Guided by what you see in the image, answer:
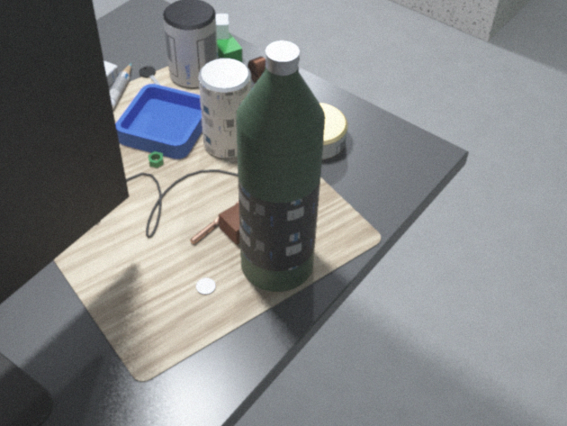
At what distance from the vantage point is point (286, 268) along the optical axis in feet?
2.856

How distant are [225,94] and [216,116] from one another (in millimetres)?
41

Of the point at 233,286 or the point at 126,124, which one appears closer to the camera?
the point at 233,286

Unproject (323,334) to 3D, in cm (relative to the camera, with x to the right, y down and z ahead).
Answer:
(9.5, 28.8, 183.2)

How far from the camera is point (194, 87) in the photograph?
3.733 feet

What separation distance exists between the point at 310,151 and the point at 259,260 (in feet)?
0.563

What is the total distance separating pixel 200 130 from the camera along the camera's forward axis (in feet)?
3.514

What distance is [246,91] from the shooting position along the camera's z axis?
0.974m

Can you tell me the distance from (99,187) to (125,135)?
240 millimetres

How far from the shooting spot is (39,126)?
2.291 ft

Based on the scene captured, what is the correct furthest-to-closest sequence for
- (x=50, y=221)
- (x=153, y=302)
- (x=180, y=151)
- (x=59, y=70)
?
(x=180, y=151), (x=153, y=302), (x=50, y=221), (x=59, y=70)

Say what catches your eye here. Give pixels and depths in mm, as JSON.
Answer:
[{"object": "key", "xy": [148, 73], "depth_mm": 1158}, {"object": "block", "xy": [222, 26], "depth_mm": 1163}, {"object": "tray", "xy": [161, 122], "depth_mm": 1088}]

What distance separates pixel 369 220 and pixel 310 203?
193 mm

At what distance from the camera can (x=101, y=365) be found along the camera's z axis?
0.835m

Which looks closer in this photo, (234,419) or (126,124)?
(234,419)

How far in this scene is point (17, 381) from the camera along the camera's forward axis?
2.654 feet

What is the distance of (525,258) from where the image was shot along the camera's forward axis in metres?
1.999

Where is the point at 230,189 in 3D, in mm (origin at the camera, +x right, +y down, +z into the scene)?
(-69, -31, 1009)
